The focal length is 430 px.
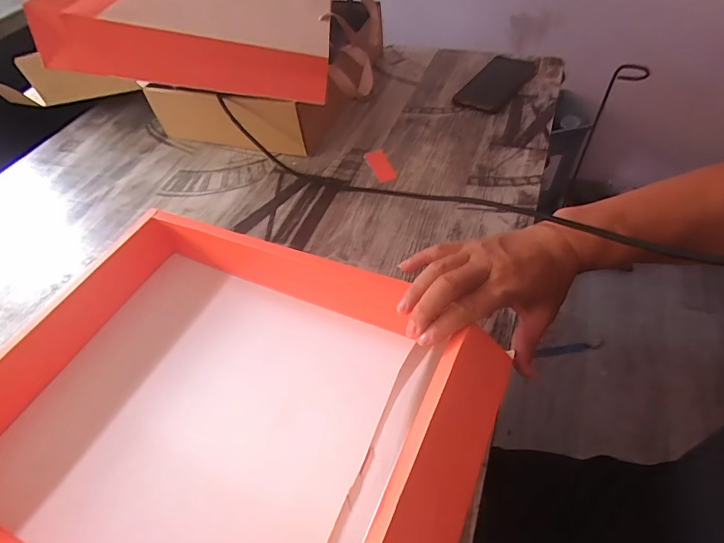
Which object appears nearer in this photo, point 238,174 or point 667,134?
point 238,174

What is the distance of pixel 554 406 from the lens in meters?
1.07

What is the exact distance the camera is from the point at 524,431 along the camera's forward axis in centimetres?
104.5

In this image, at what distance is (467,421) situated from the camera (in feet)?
1.16

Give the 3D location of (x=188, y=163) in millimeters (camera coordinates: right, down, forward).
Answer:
(-262, -164, 650)

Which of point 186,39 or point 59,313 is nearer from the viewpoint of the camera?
point 59,313

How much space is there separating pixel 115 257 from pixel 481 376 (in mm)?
405

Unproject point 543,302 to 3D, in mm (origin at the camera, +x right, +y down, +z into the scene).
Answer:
(158, 27, 366)

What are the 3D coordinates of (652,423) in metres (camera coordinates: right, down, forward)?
(0.713, 0.373, 1.033)

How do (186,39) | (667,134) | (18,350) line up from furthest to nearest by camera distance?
(667,134) > (186,39) > (18,350)

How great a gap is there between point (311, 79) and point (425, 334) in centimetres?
38.4

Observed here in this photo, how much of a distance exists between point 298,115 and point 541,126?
0.36 metres

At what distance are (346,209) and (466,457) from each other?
329mm

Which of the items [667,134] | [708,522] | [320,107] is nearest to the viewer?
[708,522]

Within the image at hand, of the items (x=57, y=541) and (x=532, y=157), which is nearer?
(x=57, y=541)

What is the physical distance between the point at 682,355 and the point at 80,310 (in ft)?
4.56

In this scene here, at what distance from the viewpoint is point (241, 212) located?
0.57m

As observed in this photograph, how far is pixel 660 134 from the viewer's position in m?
1.28

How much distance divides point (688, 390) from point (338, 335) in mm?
1090

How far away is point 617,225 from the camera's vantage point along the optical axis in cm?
38.1

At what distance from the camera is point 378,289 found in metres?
0.40

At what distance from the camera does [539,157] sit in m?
0.58

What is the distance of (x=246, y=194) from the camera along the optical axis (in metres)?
0.59
